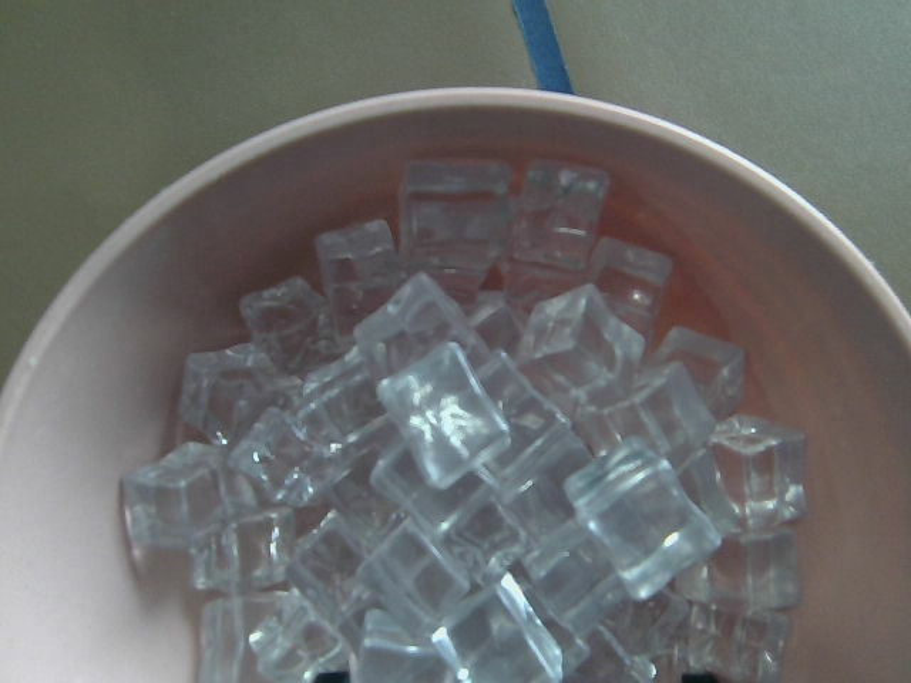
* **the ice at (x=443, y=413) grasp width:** 0.023 m
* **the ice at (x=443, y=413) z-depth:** 0.157 m
